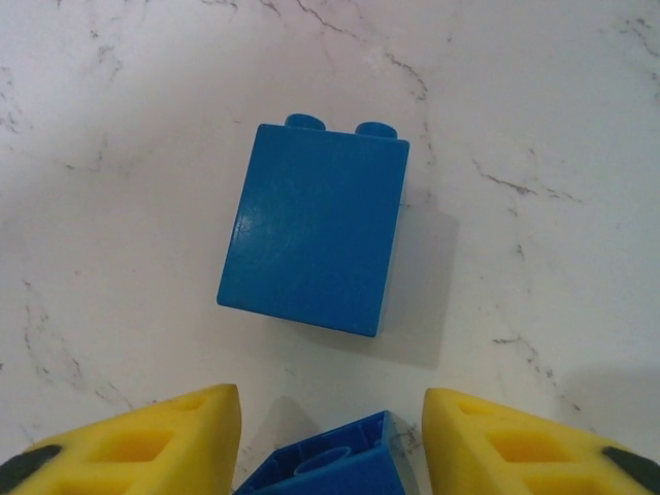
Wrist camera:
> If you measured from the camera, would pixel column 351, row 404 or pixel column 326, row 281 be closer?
Pixel column 326, row 281.
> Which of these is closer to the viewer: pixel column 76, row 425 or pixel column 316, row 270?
Pixel column 316, row 270.
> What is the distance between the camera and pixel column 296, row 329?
10.7 cm.
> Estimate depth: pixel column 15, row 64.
13.8 cm.
